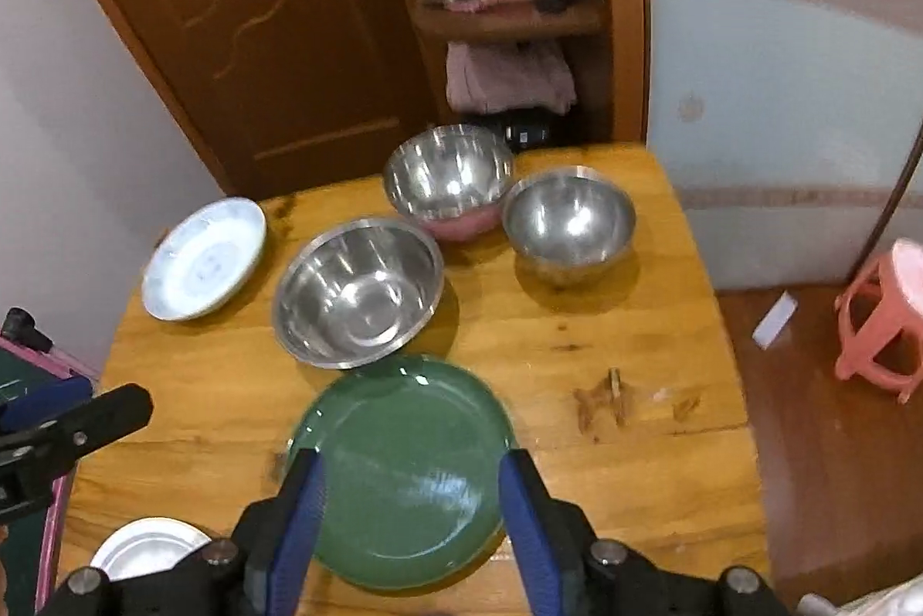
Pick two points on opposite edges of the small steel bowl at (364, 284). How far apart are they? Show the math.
True size ≈ 15.2 cm
Opposite edges: (275, 334), (440, 251)
Size in pixels = √((440 - 275)² + (334 - 251)²) = 185 px
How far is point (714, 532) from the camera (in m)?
0.256
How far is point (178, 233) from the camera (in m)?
0.549
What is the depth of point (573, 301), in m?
0.381
